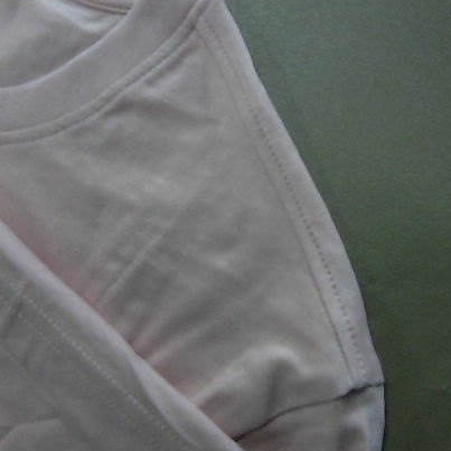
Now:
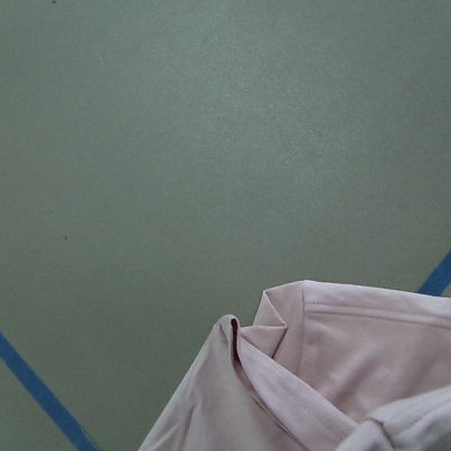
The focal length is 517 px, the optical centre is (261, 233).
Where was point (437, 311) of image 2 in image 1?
out of view
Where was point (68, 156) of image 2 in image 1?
out of view
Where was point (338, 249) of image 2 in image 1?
out of view
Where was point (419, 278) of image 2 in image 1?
out of view
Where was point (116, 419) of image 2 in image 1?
out of view
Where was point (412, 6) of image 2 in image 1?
out of view
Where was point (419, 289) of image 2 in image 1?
out of view
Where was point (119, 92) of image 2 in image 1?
out of view
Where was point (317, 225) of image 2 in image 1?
out of view
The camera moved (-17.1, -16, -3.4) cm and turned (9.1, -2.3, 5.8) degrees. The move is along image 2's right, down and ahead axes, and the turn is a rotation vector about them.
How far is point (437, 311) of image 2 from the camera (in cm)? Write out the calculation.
In image 1: out of view, so can't triangulate
Depth by eye ≈ 25.5 cm
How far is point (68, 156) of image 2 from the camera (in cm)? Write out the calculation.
In image 1: out of view, so can't triangulate
Depth by eye ≈ 33.5 cm
